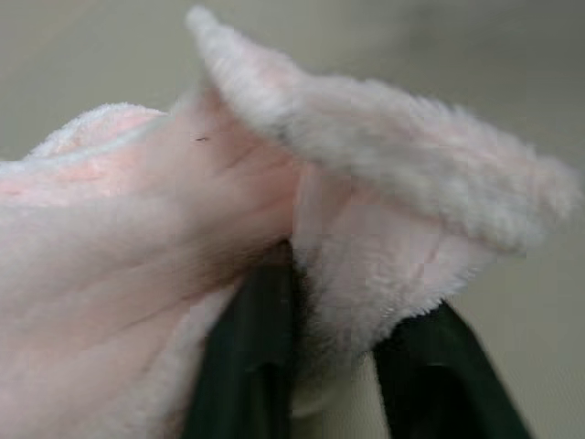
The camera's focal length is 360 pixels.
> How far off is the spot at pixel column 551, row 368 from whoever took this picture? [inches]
It's about 3.6 inches away.
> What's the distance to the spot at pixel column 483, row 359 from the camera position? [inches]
About 2.4 inches from the camera.
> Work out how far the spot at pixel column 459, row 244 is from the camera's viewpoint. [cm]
The spot at pixel column 459, row 244 sits about 6.1 centimetres away.
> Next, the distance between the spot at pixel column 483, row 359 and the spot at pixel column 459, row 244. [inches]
Around 0.8 inches, point to point.
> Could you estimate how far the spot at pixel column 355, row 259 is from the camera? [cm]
About 6.4 centimetres.
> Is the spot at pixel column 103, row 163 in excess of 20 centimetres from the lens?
no
